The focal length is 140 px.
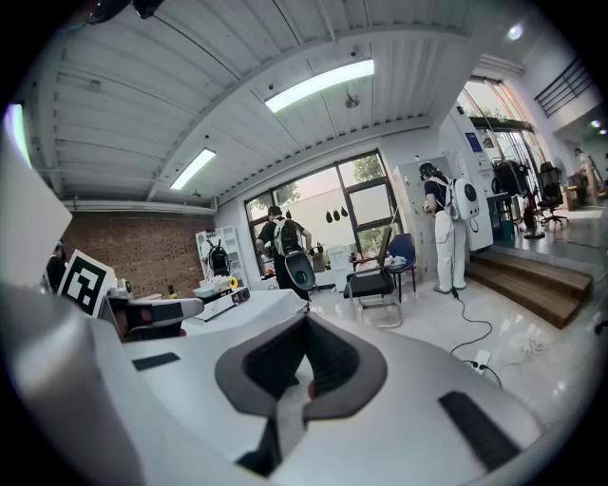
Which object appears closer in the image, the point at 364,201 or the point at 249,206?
the point at 364,201

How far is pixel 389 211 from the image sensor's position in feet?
8.81

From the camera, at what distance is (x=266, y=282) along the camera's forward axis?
11.711ft

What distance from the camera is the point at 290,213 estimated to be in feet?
11.37

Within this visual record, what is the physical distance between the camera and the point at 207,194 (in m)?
3.36

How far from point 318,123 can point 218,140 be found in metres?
1.68

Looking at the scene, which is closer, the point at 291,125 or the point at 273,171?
the point at 291,125

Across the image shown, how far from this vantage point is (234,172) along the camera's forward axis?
9.360 feet

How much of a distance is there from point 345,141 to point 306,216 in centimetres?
182.2

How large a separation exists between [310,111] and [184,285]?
173.78 inches

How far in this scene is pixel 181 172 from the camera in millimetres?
1756

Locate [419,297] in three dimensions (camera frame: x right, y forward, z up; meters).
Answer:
(1.464, 1.526, -0.704)

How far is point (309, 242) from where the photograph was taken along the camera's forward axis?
6.728 feet

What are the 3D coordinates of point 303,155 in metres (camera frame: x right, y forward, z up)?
(-0.074, 2.776, 1.889)

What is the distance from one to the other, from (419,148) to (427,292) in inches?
102.07

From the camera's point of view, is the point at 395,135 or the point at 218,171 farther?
the point at 218,171

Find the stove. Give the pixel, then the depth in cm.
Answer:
(220, 301), 67.6 cm

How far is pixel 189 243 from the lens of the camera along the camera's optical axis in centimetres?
317.6
